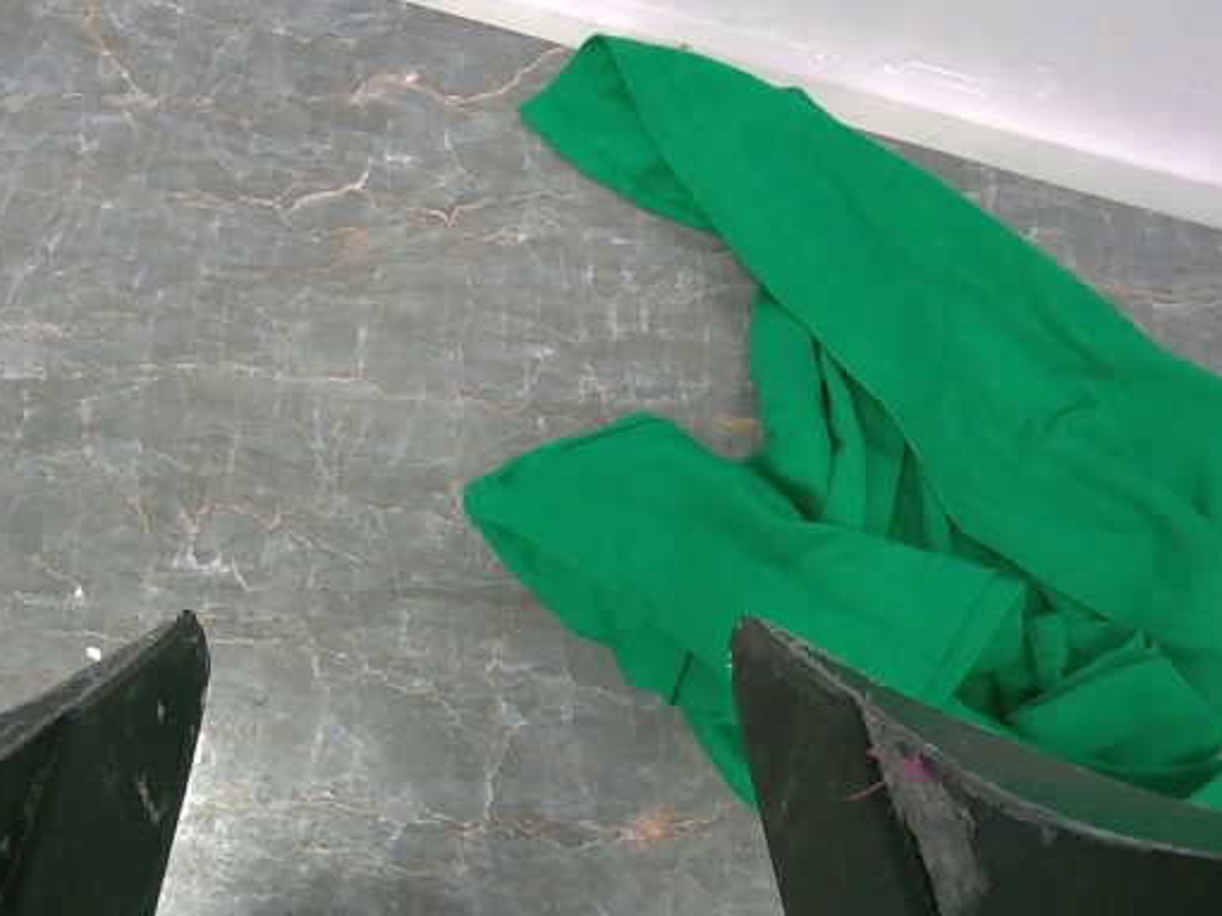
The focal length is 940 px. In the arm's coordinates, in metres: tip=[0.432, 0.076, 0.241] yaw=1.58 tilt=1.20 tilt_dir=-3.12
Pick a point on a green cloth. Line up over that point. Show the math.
Green cloth: at (866, 419)
Where the gripper would land: (491, 761)
Gap right in the image ≈ 0.150 m
Gap up in the image ≈ 0.126 m
Image right, in the arm's axes = (cos(yaw), sin(yaw)) = (cos(1.58), sin(1.58)) = (-0.009, 1.000)
Image up, in the arm's axes = (-sin(yaw), cos(yaw)) = (-1.000, -0.009)
Move = gap right · image right + gap up · image up = 0.150 · (-0.009, 1.000) + 0.126 · (-1.000, -0.009) = (-0.127, 0.149) m
New position = tip + move = (0.432, 0.076) + (-0.127, 0.149) = (0.305, 0.225) m
Distance to move = √((-0.127)² + 0.149²) = 0.196 m
Lined up before moving (within 0.02 m)? 0.196 ≥ 0.02, so no
